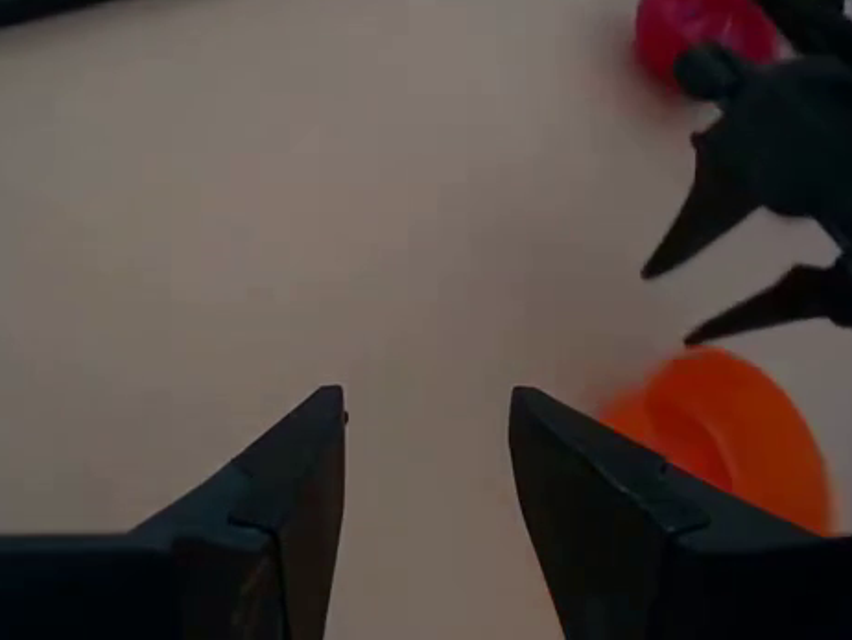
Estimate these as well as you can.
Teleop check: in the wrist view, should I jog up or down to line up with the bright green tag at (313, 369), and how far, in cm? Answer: no bright green tag in view
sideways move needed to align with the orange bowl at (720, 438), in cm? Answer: right by 16.2 cm
